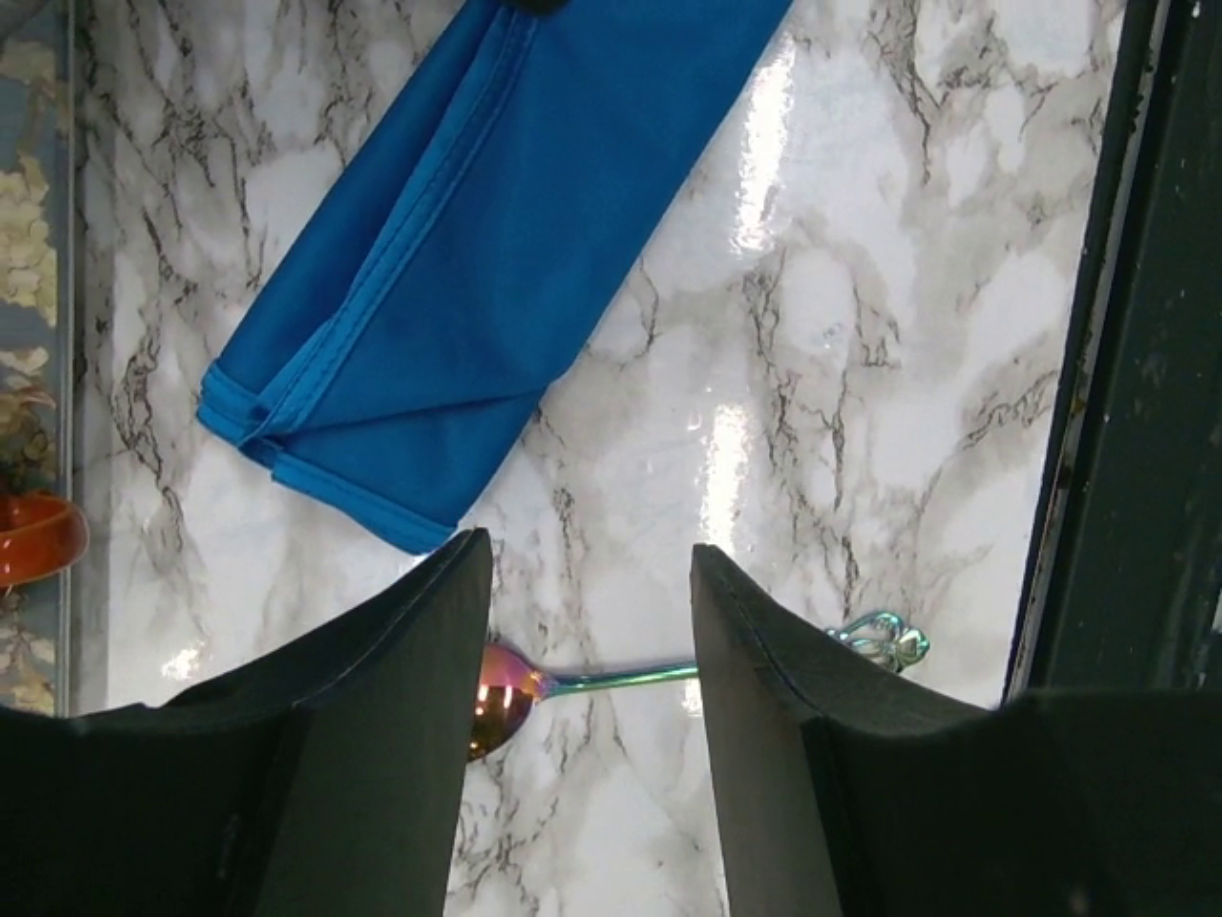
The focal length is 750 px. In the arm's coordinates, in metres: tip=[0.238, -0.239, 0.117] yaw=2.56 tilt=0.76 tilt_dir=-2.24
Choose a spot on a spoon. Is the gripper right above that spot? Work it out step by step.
Spoon: pixel (516, 682)
Where the gripper would land: (571, 488)
Offset right in the picture ≈ -0.019 m
Offset up in the picture ≈ -0.064 m
Picture right, in the arm's axes = (cos(yaw), sin(yaw)) = (cos(2.56), sin(2.56)) = (-0.836, 0.549)
Picture up, in the arm's axes = (-sin(yaw), cos(yaw)) = (-0.549, -0.836)
Move = offset right × picture right + offset up × picture up = -0.019 × (-0.836, 0.549) + (-0.064) × (-0.549, -0.836) = (0.051, 0.043) m
Goal = tip + move = (0.238, -0.239) + (0.051, 0.043) = (0.289, -0.196) m
Length of the move = √(0.051² + 0.043²) = 0.067 m
Lined up (within 0.02 m)? 0.067 ≥ 0.02, so no
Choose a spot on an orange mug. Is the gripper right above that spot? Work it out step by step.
Orange mug: pixel (44, 530)
Where the gripper would land: (571, 488)
Offset right in the picture ≈ -0.131 m
Offset up in the picture ≈ 0.000 m
Picture right, in the arm's axes = (cos(yaw), sin(yaw)) = (cos(2.56), sin(2.56)) = (-0.836, 0.549)
Picture up, in the arm's axes = (-sin(yaw), cos(yaw)) = (-0.549, -0.836)
Move = offset right × picture right + offset up × picture up = -0.131 × (-0.836, 0.549) + 0.000 × (-0.549, -0.836) = (0.110, -0.072) m
Goal = tip + move = (0.238, -0.239) + (0.110, -0.072) = (0.348, -0.311) m
Length of the move = √(0.110² + (-0.072)²) = 0.131 m
Lined up (within 0.02 m)? 0.131 ≥ 0.02, so no
